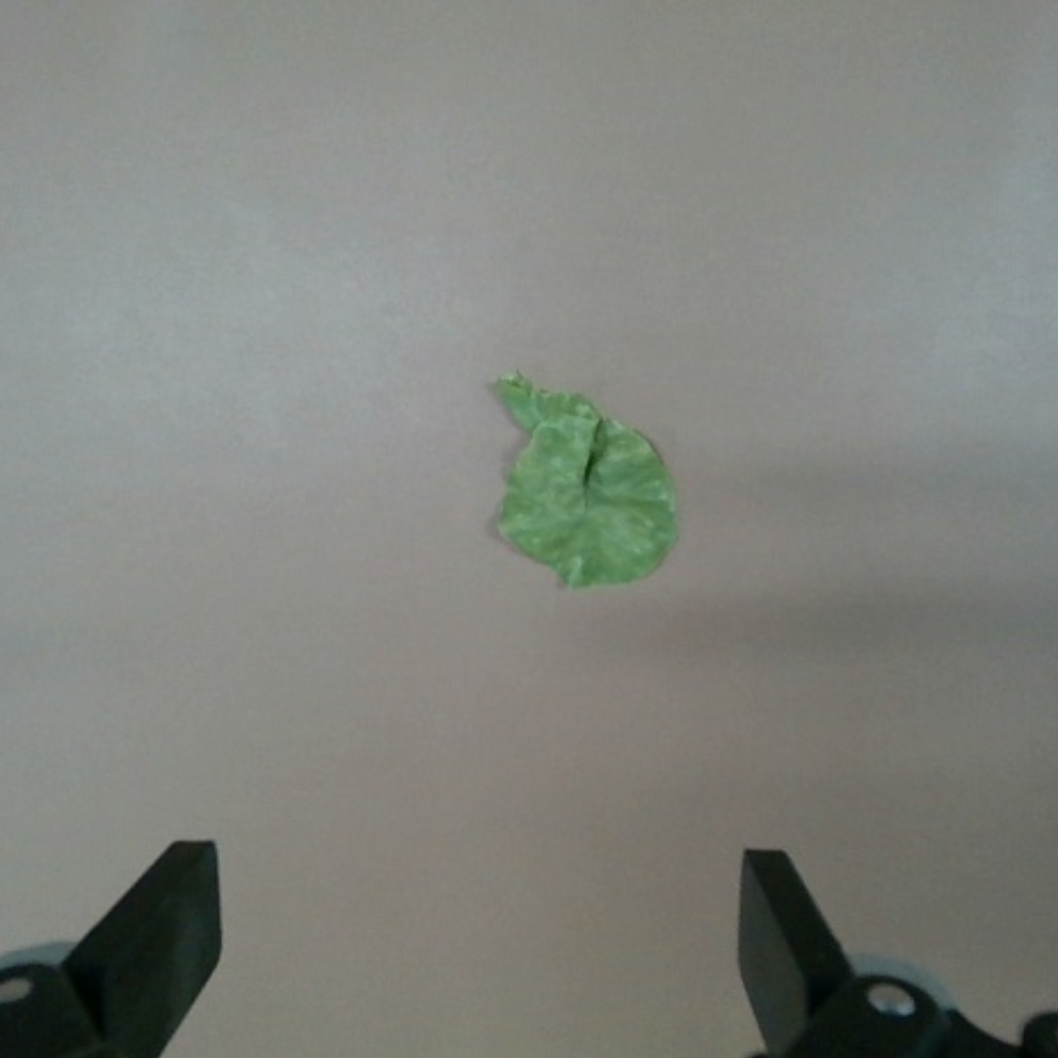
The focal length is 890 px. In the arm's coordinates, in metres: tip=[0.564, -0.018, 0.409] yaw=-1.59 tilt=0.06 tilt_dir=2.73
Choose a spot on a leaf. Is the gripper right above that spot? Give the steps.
Leaf: at (588, 508)
Going straight down, the gripper lands at: (537, 563)
Error right in the picture ≈ 0.033 m
Error up in the picture ≈ 0.035 m
Picture right, in the arm's axes = (cos(yaw), sin(yaw)) = (cos(-1.59), sin(-1.59)) = (-0.019, -1.000)
Picture up, in the arm's axes = (-sin(yaw), cos(yaw)) = (1.000, -0.019)
Move = error right · picture right + error up · picture up = 0.033 · (-0.019, -1.000) + 0.035 · (1.000, -0.019) = (0.034, -0.034) m
New position = tip + move = (0.564, -0.018) + (0.034, -0.034) = (0.598, -0.052) m
Distance to move = √(0.034² + (-0.034)²) = 0.048 m
Lined up (within 0.02 m)? 0.048 ≥ 0.02, so no
